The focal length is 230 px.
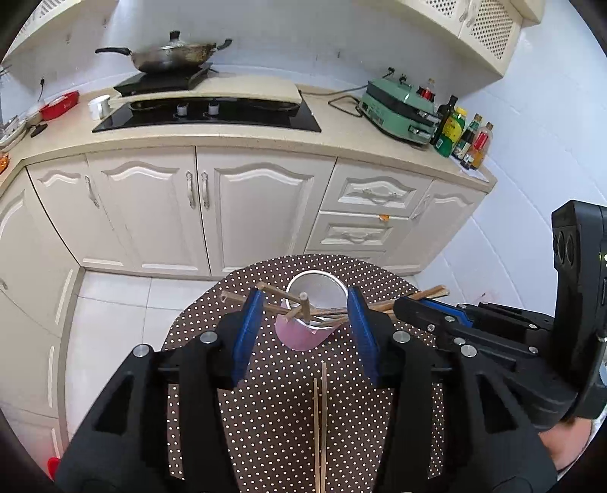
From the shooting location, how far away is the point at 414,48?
797mm

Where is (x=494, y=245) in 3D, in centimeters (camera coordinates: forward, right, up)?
(83.1, 88.8, -5.5)

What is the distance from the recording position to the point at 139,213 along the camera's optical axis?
0.673 meters

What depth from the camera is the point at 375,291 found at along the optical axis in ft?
1.394

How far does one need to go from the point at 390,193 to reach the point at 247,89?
1.968ft

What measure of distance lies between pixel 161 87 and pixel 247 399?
78.5 centimetres

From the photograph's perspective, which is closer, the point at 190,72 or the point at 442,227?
the point at 190,72

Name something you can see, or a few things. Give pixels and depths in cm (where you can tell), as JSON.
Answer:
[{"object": "cabinets", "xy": [228, 209], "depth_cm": 73.7}, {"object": "cup", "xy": [317, 303]}, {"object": "stove", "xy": [209, 114], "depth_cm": 58.2}, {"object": "table", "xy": [266, 436]}]

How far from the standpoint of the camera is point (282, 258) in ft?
1.420

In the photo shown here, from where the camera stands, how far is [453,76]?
889mm

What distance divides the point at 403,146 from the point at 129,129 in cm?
91.5

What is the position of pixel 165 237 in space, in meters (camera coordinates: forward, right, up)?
(0.785, -0.536, -0.013)

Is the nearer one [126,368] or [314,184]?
[126,368]

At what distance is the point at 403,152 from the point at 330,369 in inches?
27.97

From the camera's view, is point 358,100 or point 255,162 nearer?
point 255,162

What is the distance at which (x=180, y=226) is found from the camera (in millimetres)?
759

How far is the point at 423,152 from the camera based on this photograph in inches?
31.11

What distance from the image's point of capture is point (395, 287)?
0.441 metres
